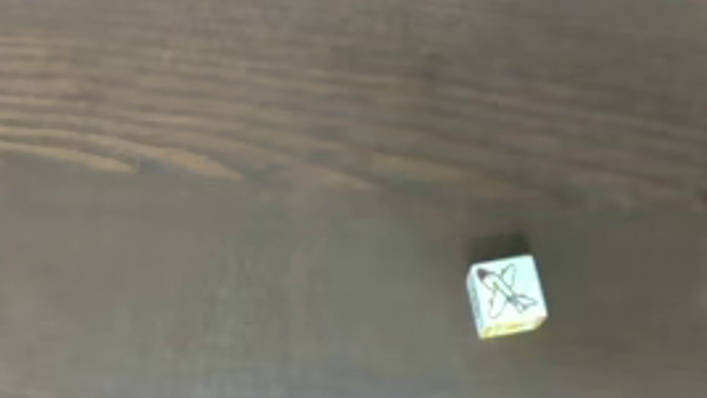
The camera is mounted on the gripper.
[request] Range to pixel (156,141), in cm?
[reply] Looks like 47.4 centimetres.
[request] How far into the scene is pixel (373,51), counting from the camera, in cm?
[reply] 48.8 centimetres from the camera.
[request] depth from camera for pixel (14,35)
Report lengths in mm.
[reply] That's 503 millimetres.
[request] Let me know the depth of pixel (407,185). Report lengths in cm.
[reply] The depth is 45.7 centimetres.
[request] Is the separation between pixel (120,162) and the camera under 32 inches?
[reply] yep
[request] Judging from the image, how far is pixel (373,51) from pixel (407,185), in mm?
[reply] Approximately 85 millimetres.
